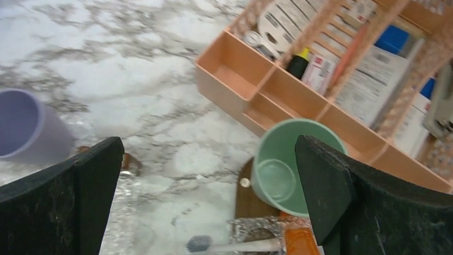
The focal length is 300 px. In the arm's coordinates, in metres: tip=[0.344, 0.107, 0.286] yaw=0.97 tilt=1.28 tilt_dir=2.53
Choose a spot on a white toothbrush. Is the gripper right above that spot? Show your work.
White toothbrush: pixel (200, 244)
Going straight down, the gripper lands at: (210, 196)
Offset right in the picture ~ -0.008 m
Offset up in the picture ~ -0.053 m
Picture right, in the arm's axes = (cos(yaw), sin(yaw)) = (cos(0.97), sin(0.97)) = (0.565, 0.825)
Picture up, in the arm's axes = (-sin(yaw), cos(yaw)) = (-0.825, 0.565)
Move = offset right * picture right + offset up * picture up = -0.008 * (0.565, 0.825) + (-0.053) * (-0.825, 0.565) = (0.039, -0.037) m
New position = tip + move = (0.344, 0.107) + (0.039, -0.037) = (0.383, 0.070) m
Distance to move = sqrt(0.039**2 + (-0.037)**2) = 0.054 m
Lined up (within 0.02 m)? 0.054 >= 0.02, so no
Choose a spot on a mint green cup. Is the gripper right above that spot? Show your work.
Mint green cup: pixel (275, 176)
Going straight down, the gripper lands at: (210, 196)
Offset right in the picture ~ 0.084 m
Offset up in the picture ~ 0.021 m
Picture right, in the arm's axes = (cos(yaw), sin(yaw)) = (cos(0.97), sin(0.97)) = (0.565, 0.825)
Picture up, in the arm's axes = (-sin(yaw), cos(yaw)) = (-0.825, 0.565)
Move = offset right * picture right + offset up * picture up = 0.084 * (0.565, 0.825) + 0.021 * (-0.825, 0.565) = (0.030, 0.081) m
New position = tip + move = (0.344, 0.107) + (0.030, 0.081) = (0.374, 0.188) m
Distance to move = sqrt(0.030**2 + 0.081**2) = 0.086 m
Lined up (within 0.02 m)? 0.086 >= 0.02, so no
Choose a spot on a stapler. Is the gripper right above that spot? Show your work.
Stapler: pixel (442, 118)
Going straight down, the gripper lands at: (210, 196)
Offset right in the picture ~ 0.308 m
Offset up in the picture ~ 0.089 m
Picture right, in the arm's axes = (cos(yaw), sin(yaw)) = (cos(0.97), sin(0.97)) = (0.565, 0.825)
Picture up, in the arm's axes = (-sin(yaw), cos(yaw)) = (-0.825, 0.565)
Move = offset right * picture right + offset up * picture up = 0.308 * (0.565, 0.825) + 0.089 * (-0.825, 0.565) = (0.101, 0.304) m
New position = tip + move = (0.344, 0.107) + (0.101, 0.304) = (0.445, 0.411) m
Distance to move = sqrt(0.101**2 + 0.304**2) = 0.320 m
Lined up (within 0.02 m)? 0.320 >= 0.02, so no
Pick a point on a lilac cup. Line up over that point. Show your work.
Lilac cup: pixel (23, 131)
Going straight down, the gripper lands at: (210, 196)
Offset right in the picture ~ -0.240 m
Offset up in the picture ~ 0.077 m
Picture right, in the arm's axes = (cos(yaw), sin(yaw)) = (cos(0.97), sin(0.97)) = (0.565, 0.825)
Picture up, in the arm's axes = (-sin(yaw), cos(yaw)) = (-0.825, 0.565)
Move = offset right * picture right + offset up * picture up = -0.240 * (0.565, 0.825) + 0.077 * (-0.825, 0.565) = (-0.199, -0.154) m
New position = tip + move = (0.344, 0.107) + (-0.199, -0.154) = (0.145, -0.047) m
Distance to move = sqrt((-0.199)**2 + (-0.154)**2) = 0.252 m
Lined up already (within 0.02 m)? 0.252 >= 0.02, so no
